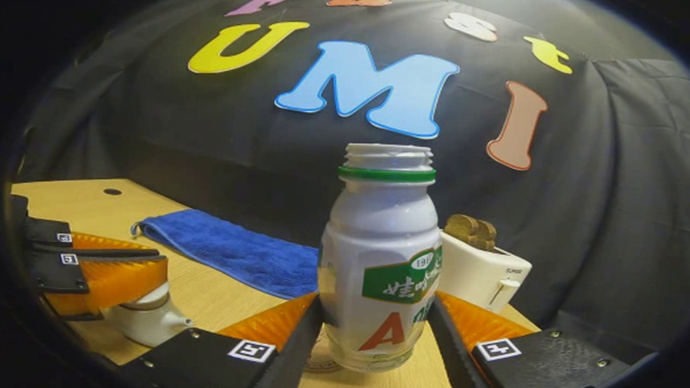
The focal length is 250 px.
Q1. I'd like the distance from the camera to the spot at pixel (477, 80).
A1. Its depth is about 52.7 centimetres.

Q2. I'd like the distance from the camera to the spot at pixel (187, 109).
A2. Its depth is about 57.7 centimetres.

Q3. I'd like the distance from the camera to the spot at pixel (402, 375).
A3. Its depth is about 18.3 centimetres.

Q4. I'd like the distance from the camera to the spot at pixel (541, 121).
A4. Its depth is about 52.4 centimetres.

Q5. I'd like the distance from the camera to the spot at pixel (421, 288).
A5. Its depth is about 10.1 centimetres.

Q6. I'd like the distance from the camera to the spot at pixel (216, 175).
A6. Its depth is about 60.2 centimetres.

